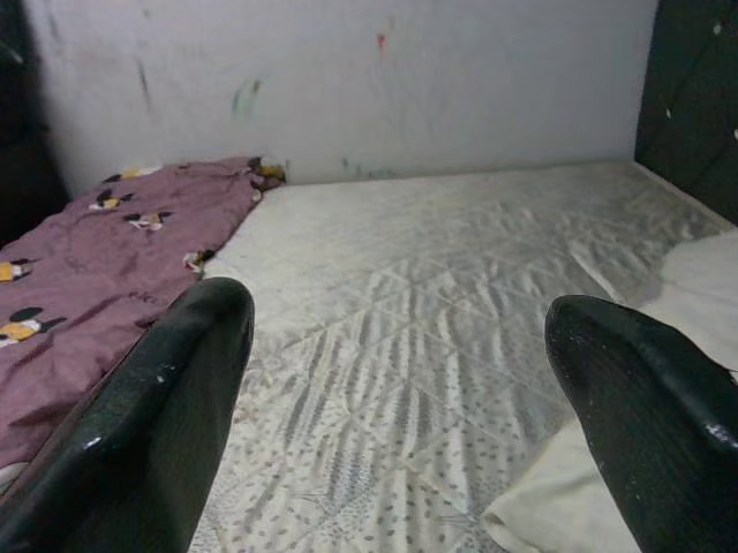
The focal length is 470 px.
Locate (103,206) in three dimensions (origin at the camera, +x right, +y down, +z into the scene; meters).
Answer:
(-0.794, -0.209, 1.383)

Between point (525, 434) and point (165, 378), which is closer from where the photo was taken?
point (165, 378)

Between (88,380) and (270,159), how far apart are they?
38.40 inches

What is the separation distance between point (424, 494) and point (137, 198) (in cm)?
126.2

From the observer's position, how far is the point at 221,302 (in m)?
0.089

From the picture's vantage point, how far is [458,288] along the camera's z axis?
0.862 meters

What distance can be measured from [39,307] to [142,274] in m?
0.197

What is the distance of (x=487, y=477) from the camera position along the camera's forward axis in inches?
20.09

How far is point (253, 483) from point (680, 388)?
0.550 metres

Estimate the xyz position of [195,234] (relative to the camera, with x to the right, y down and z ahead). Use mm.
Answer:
(-437, -106, 1164)

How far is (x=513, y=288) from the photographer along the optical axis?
844 millimetres

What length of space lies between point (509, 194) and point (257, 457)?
0.953 meters

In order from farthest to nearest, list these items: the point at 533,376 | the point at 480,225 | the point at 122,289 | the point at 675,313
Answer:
the point at 480,225, the point at 122,289, the point at 533,376, the point at 675,313

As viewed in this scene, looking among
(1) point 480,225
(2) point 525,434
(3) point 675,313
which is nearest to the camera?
(3) point 675,313

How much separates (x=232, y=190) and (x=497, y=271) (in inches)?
34.30

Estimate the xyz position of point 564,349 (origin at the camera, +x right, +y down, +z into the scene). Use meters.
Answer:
(0.039, 0.015, 0.094)

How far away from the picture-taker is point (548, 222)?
1065 millimetres

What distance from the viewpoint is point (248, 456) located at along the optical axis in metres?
0.569

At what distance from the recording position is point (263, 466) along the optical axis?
55.6cm

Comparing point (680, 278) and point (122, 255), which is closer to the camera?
point (680, 278)

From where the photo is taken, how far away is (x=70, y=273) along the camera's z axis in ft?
3.426

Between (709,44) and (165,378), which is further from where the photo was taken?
(709,44)

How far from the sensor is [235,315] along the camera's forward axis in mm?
93
